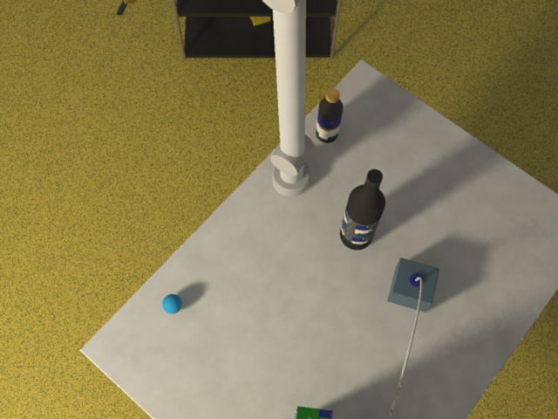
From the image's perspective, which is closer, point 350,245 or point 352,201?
point 352,201

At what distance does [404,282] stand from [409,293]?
0.026 meters

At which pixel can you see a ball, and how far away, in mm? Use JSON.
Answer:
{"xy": [172, 304], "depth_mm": 1464}

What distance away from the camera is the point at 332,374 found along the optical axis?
1.451 meters

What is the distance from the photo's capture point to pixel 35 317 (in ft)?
7.100

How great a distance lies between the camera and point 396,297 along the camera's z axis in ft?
4.828

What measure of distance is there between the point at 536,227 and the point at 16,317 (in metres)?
1.555

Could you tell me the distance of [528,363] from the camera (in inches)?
83.78

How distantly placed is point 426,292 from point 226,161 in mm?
1111

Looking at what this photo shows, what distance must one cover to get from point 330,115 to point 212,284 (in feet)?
1.511

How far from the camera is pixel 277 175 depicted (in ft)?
5.237

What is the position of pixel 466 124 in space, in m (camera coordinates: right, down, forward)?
(0.670, -0.303, 2.464)

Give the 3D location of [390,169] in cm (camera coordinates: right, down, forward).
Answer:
(26.5, -9.4, 164.5)

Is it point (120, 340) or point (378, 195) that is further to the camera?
point (120, 340)

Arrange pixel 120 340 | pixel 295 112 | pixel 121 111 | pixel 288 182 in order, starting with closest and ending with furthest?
pixel 295 112, pixel 120 340, pixel 288 182, pixel 121 111

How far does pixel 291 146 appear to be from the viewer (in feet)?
4.689

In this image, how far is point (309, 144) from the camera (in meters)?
1.491

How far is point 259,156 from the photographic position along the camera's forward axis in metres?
2.401
